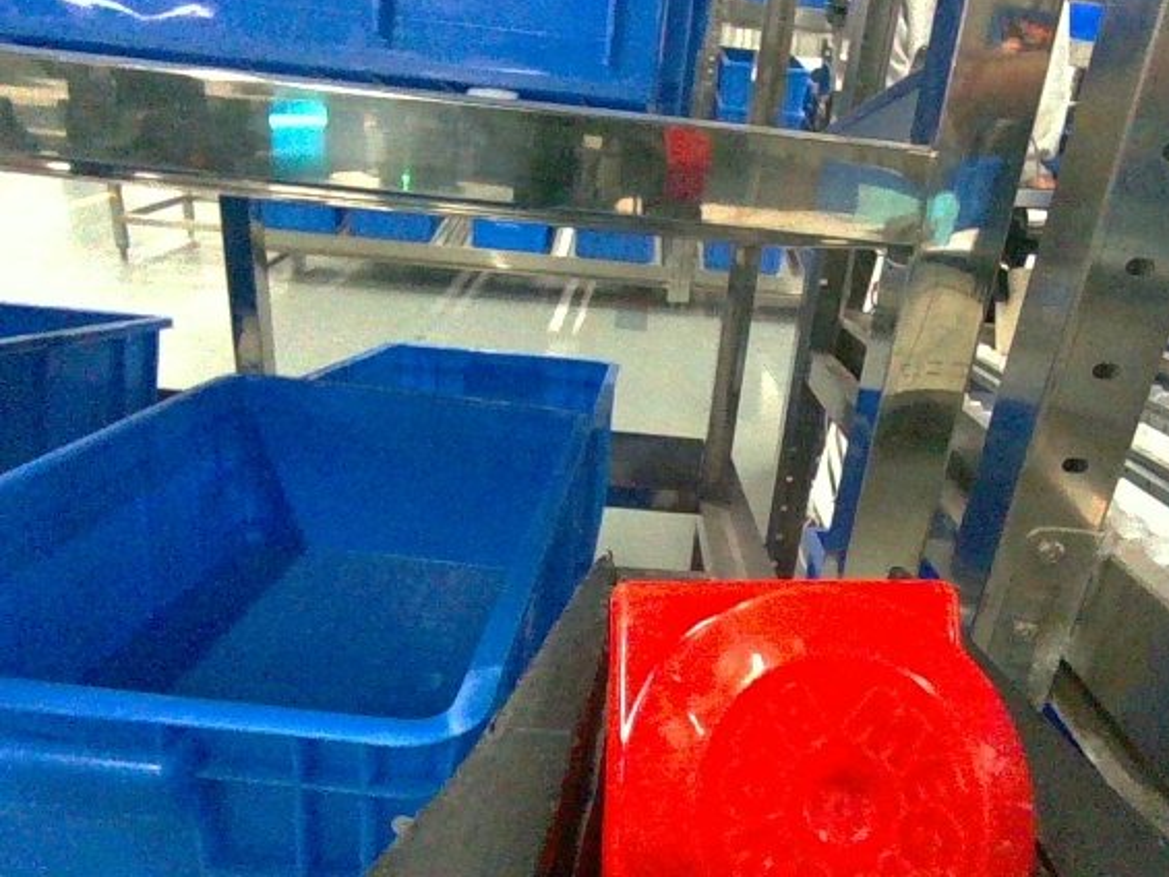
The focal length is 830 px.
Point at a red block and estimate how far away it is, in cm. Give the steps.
Pixel: (807, 731)
Edge pixels: (609, 729), (1012, 729)
Size in the image = 1012 - 609 = 403 px
Actual size ~ 3.2 cm
Depth = focal length * actual size / size in the image = 830 * 3.2 / 403 = 6.6 cm
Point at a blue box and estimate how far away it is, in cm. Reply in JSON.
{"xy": [75, 369], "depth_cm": 99.1}
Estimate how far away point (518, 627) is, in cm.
40.1
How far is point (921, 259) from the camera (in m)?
0.339
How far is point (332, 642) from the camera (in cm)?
63.9
